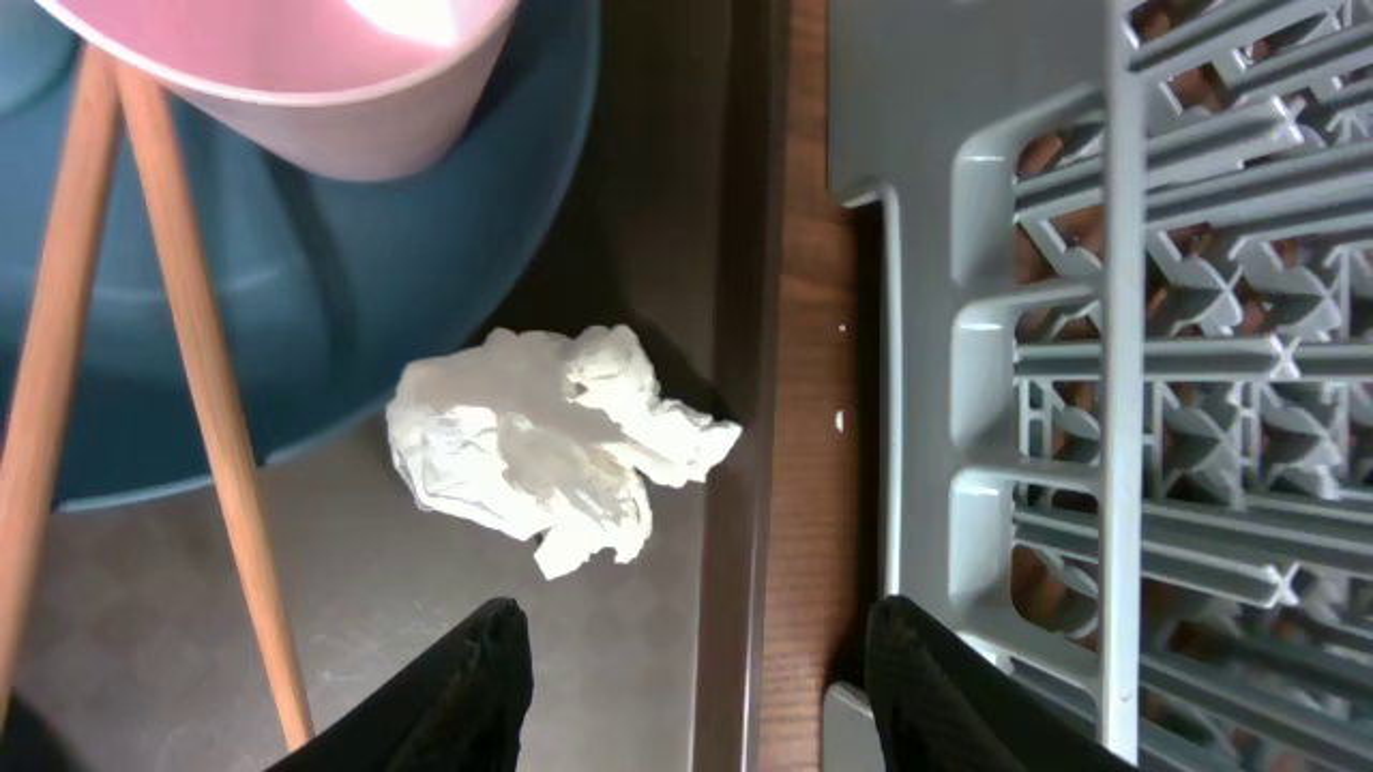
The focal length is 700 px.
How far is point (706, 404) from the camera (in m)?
0.21
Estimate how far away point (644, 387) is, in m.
0.16
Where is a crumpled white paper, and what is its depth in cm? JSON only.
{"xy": [554, 449], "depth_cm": 15.5}
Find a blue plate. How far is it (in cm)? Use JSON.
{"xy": [430, 301], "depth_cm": 16.0}
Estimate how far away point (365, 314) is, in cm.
17.1
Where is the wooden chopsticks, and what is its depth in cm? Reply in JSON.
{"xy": [211, 429], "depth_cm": 12.3}
